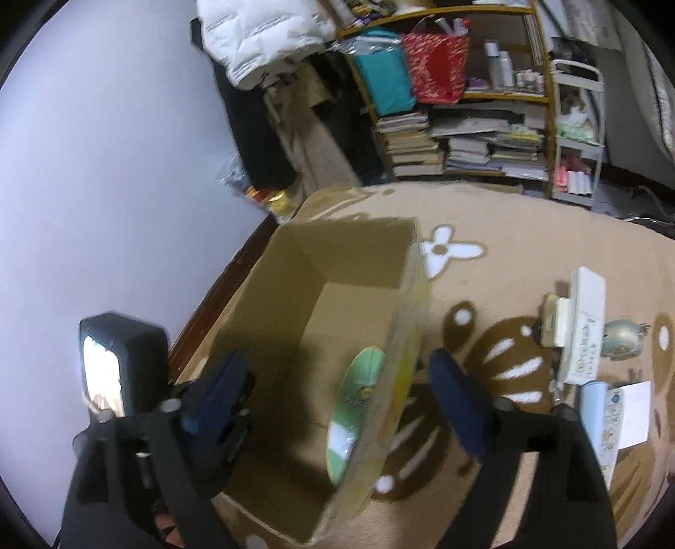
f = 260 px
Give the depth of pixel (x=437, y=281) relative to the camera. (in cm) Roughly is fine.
27 cm.
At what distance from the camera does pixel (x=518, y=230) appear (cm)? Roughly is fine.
27 cm.
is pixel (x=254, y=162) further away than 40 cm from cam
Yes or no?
Yes.
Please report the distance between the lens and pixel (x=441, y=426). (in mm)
187 mm.
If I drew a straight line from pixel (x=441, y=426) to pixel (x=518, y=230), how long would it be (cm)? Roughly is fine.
25 cm.
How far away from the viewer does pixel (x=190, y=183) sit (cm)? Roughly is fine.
93 cm.
